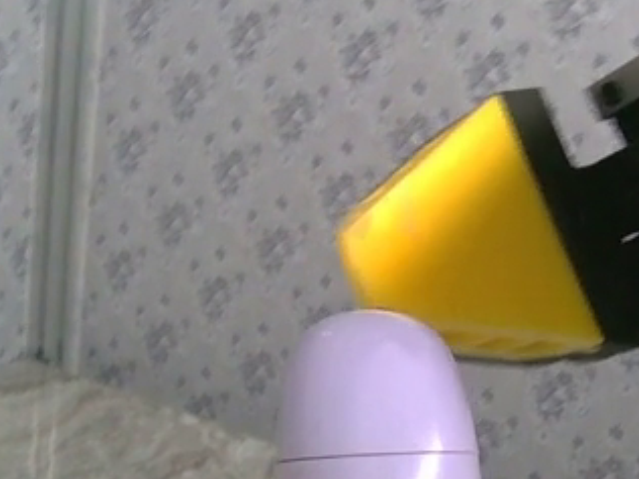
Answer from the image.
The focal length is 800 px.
The range from the camera to the spot at (x=571, y=211) is 14.6 cm.
Between the spot at (x=369, y=346) and the spot at (x=453, y=219), the one closer to the camera is the spot at (x=369, y=346).
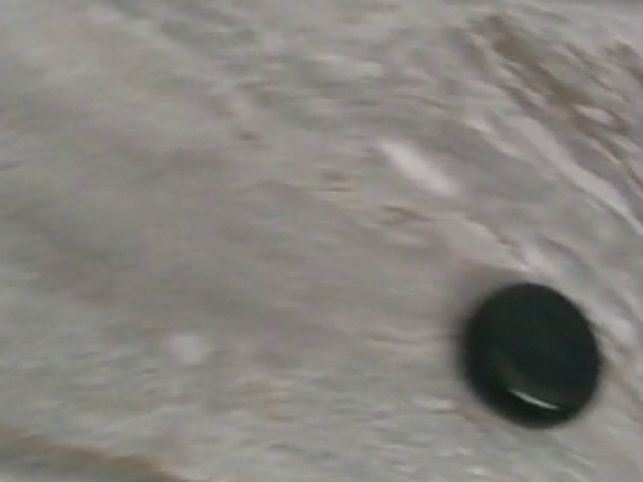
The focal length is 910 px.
The range from the camera to the spot at (x=535, y=409) is 28.7 cm.
Between the spot at (x=356, y=349) and the spot at (x=639, y=169), the one closer to the camera is the spot at (x=356, y=349).
